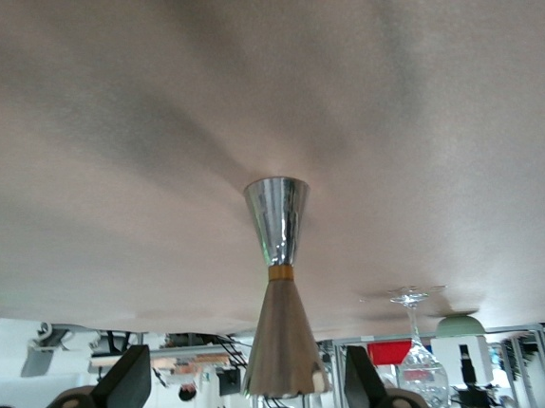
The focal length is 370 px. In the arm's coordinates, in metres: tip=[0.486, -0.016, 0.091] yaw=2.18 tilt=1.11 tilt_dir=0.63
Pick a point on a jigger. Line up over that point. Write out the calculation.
Jigger: pixel (281, 285)
Where the gripper would land: (239, 173)
Gap right in the picture: about 0.019 m
Gap up in the picture: about -0.022 m
Picture right, in the arm's axes = (cos(yaw), sin(yaw)) = (cos(2.18), sin(2.18)) = (-0.572, 0.820)
Picture up, in the arm's axes = (-sin(yaw), cos(yaw)) = (-0.820, -0.572)
Move = gap right * picture right + gap up * picture up = 0.019 * (-0.572, 0.820) + (-0.022) * (-0.820, -0.572) = (0.007, 0.028) m
New position = tip + move = (0.486, -0.016) + (0.007, 0.028) = (0.493, 0.012) m
Length of the move = sqrt(0.007^2 + 0.028^2) = 0.029 m
Already lined up (within 0.02 m)? 0.029 >= 0.02, so no
